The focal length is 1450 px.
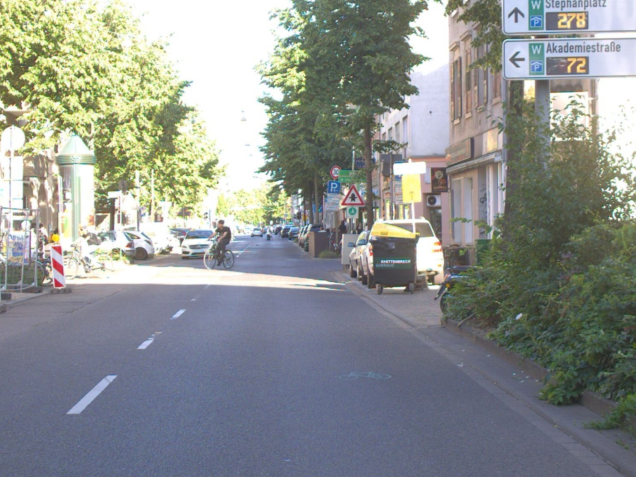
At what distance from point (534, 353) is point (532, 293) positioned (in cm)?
111

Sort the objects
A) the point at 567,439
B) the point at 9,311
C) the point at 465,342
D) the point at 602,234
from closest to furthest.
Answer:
the point at 567,439 < the point at 602,234 < the point at 465,342 < the point at 9,311

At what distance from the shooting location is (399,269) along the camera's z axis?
31968mm

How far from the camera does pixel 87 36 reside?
1395 inches

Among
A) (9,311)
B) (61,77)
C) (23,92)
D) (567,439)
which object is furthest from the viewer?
(23,92)

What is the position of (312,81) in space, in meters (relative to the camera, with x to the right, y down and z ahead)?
(-0.17, -4.71, 43.88)

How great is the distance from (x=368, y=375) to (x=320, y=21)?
3027cm

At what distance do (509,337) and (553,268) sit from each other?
113 cm

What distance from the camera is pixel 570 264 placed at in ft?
51.3

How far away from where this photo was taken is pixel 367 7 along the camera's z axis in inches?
1752

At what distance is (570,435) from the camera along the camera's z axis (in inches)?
426

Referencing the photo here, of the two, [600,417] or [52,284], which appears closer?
[600,417]

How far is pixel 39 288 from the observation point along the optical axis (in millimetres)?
35162

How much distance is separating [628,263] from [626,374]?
1823 millimetres

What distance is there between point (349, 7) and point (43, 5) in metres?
12.1

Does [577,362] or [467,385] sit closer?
[577,362]

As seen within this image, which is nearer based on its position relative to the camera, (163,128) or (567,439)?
(567,439)

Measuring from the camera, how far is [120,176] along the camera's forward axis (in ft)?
233

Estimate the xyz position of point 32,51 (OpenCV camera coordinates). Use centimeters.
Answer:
(-675, -438, 3422)

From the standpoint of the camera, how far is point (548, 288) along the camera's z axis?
572 inches

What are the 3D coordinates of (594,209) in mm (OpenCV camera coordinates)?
(2879, -300, 15160)

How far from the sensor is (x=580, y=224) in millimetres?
15202

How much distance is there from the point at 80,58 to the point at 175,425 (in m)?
26.5
